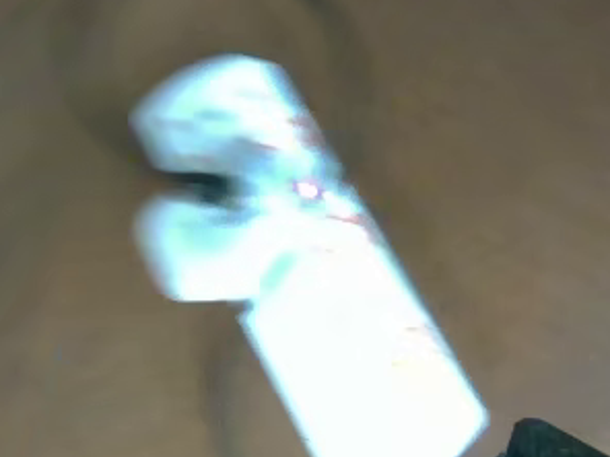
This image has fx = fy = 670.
Between the spot at pixel x=363, y=404 and the spot at pixel x=58, y=99, which is at greater depth? Use a full sentence.
Answer: Measured from the camera, the farther of the spot at pixel x=363, y=404 and the spot at pixel x=58, y=99 is the spot at pixel x=58, y=99.
Can you tell me whether the spot at pixel x=534, y=435 or the spot at pixel x=248, y=326 is closer to the camera? Use a full sentence.
Answer: Out of the spot at pixel x=534, y=435 and the spot at pixel x=248, y=326, closest to the camera is the spot at pixel x=534, y=435.
distance camera the spot at pixel x=448, y=31
Use a full sentence.
Answer: By my estimate, the spot at pixel x=448, y=31 is 338 mm from the camera.
camera to the spot at pixel x=38, y=453 distance pls
Use a full sentence.
Answer: In camera coordinates, the spot at pixel x=38, y=453 has a depth of 374 mm.
